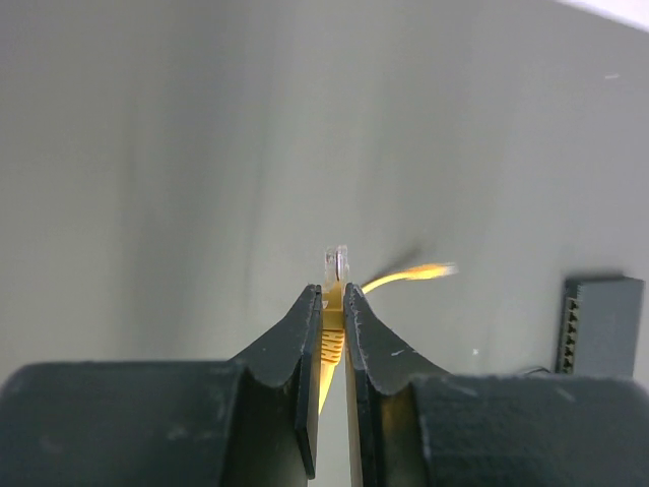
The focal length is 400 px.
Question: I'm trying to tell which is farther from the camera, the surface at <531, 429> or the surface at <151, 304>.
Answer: The surface at <151, 304>

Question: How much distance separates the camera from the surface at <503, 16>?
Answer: 40.4 centimeters

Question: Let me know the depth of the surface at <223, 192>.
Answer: 35.6 centimeters

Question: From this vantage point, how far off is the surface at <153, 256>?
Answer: 34.8 centimeters

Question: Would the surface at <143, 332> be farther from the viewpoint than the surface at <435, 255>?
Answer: No

